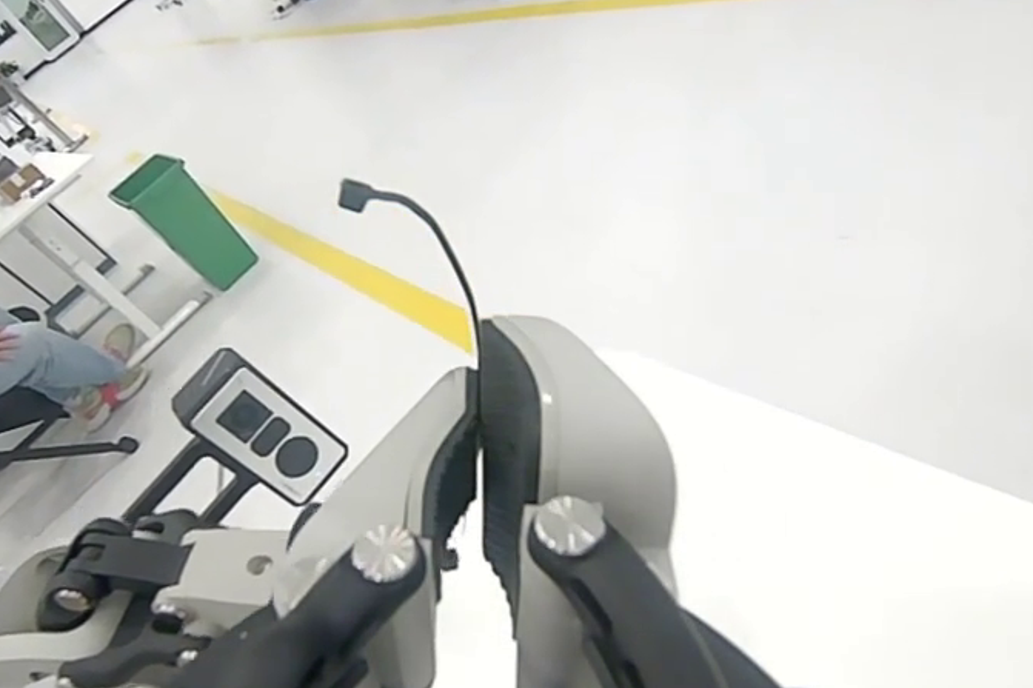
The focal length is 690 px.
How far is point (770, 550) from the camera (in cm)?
38.2
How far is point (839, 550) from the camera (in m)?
0.36
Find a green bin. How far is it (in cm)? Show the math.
Position in the image: (159, 191)
Opposite edges: (137, 170), (242, 275)
Apparent size = √((242 - 137)² + (275 - 170)²) = 148 px
Actual size ≈ 49.5 cm
Depth = focal length · actual size / apparent size = 690 · 49.5 / 148 = 230.8 cm
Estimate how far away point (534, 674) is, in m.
0.09
